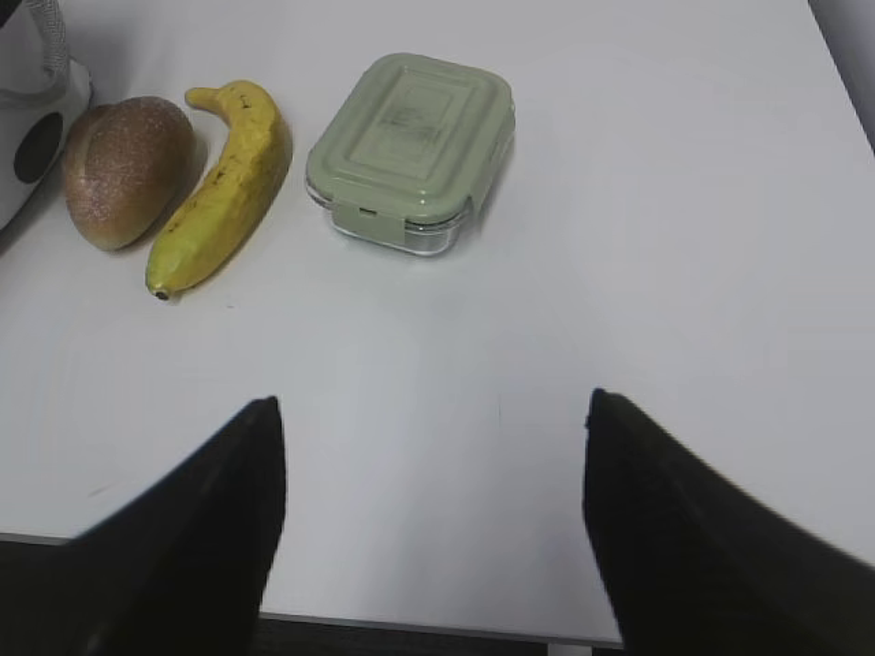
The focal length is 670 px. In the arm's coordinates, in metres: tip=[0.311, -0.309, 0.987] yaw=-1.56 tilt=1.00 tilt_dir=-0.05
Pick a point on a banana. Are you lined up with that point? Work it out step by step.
Banana: pixel (226, 179)
Going straight down, the gripper lands at: (379, 625)
Offset right in the image ≈ -0.104 m
Offset up in the image ≈ 0.251 m
Image right, in the arm's axes = (cos(yaw), sin(yaw)) = (cos(-1.56), sin(-1.56)) = (0.011, -1.000)
Image up, in the arm's axes = (-sin(yaw), cos(yaw)) = (1.000, 0.011)
Move = offset right × image right + offset up × image up = -0.104 × (0.011, -1.000) + 0.251 × (1.000, 0.011) = (0.250, 0.107) m
New position = tip + move = (0.311, -0.309) + (0.250, 0.107) = (0.561, -0.202) m
Distance to move = √(0.250² + 0.107²) = 0.272 m
Lined up (within 0.02 m)? 0.272 ≥ 0.02, so no
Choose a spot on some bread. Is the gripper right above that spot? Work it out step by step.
Bread: pixel (129, 170)
Going straight down, the gripper lands at: (379, 625)
Offset right in the image ≈ -0.156 m
Offset up in the image ≈ 0.243 m
Image right, in the arm's axes = (cos(yaw), sin(yaw)) = (cos(-1.56), sin(-1.56)) = (0.011, -1.000)
Image up, in the arm's axes = (-sin(yaw), cos(yaw)) = (1.000, 0.011)
Move = offset right × image right + offset up × image up = -0.156 × (0.011, -1.000) + 0.243 × (1.000, 0.011) = (0.241, 0.159) m
New position = tip + move = (0.311, -0.309) + (0.241, 0.159) = (0.552, -0.150) m
Distance to move = √(0.241² + 0.159²) = 0.289 m
Lined up (within 0.02 m)? 0.289 ≥ 0.02, so no
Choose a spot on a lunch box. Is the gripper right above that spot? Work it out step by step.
Lunch box: pixel (410, 151)
Going straight down, the gripper lands at: (379, 625)
Offset right in the image ≈ 0.009 m
Offset up in the image ≈ 0.254 m
Image right, in the arm's axes = (cos(yaw), sin(yaw)) = (cos(-1.56), sin(-1.56)) = (0.011, -1.000)
Image up, in the arm's axes = (-sin(yaw), cos(yaw)) = (1.000, 0.011)
Move = offset right × image right + offset up × image up = 0.009 × (0.011, -1.000) + 0.254 × (1.000, 0.011) = (0.254, -0.006) m
New position = tip + move = (0.311, -0.309) + (0.254, -0.006) = (0.565, -0.315) m
Distance to move = √(0.254² + (-0.006)²) = 0.254 m
Lined up (within 0.02 m)? 0.254 ≥ 0.02, so no
